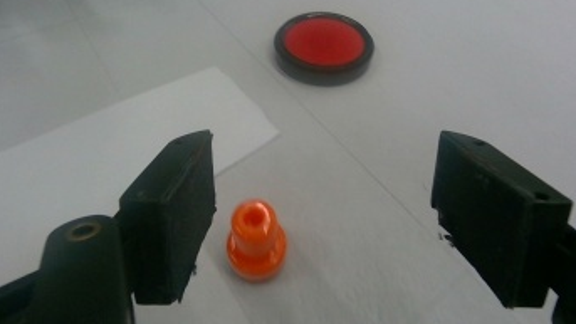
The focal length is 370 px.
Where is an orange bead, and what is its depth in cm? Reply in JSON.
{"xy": [256, 239], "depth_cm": 13.8}
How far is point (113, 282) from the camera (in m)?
0.053
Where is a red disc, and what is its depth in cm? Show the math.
Location: (323, 41)
Opposite edges: (287, 31), (361, 53)
Size in the image = sqrt((361 - 287)^2 + (53 - 31)^2) = 77 px
Actual size ≈ 5.5 cm
Distance from the camera = focal length * actual size / size in the image = 370 * 5.5 / 77 = 26.4 cm
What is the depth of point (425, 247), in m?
0.173
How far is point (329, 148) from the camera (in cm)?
21.0
